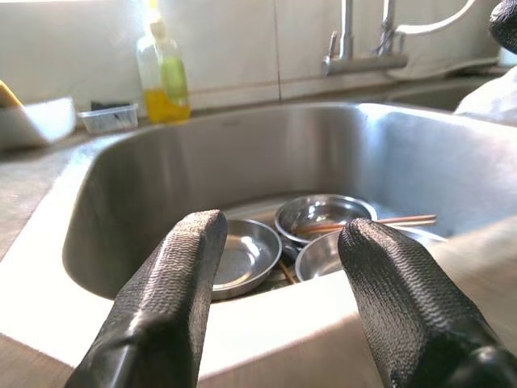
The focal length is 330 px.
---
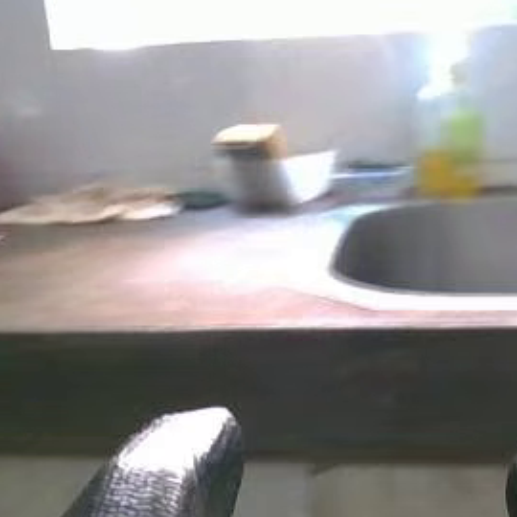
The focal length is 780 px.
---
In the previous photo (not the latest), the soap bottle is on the left.
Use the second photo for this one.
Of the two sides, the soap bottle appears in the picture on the right.
